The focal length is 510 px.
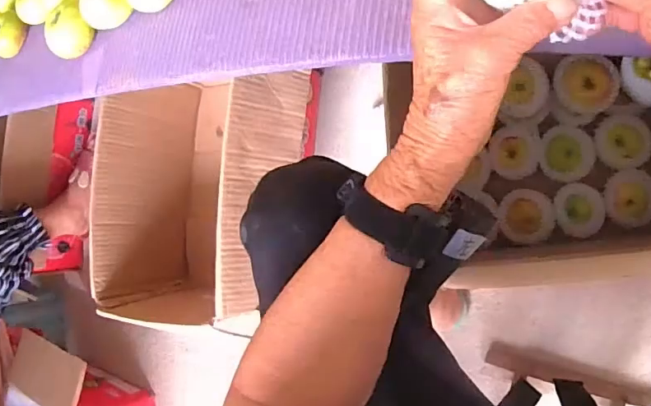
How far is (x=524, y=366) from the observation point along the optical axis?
2.224 feet

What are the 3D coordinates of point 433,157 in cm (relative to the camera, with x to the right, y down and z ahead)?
(5.7, -2.4, 26.2)

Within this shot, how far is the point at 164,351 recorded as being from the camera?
1.00m

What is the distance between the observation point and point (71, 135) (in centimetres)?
106.3

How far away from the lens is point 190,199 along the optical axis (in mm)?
976

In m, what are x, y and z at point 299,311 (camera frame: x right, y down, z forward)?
(-0.017, 0.063, 0.295)

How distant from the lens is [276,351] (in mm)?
298

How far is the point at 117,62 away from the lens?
0.48 meters

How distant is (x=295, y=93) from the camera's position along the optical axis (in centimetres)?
70.1

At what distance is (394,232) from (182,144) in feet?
2.41

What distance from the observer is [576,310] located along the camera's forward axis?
2.149 feet

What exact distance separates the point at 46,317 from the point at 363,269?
1.22 meters

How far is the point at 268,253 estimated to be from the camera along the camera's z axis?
1.148 ft

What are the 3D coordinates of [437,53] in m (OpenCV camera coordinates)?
(0.055, -0.078, 0.249)
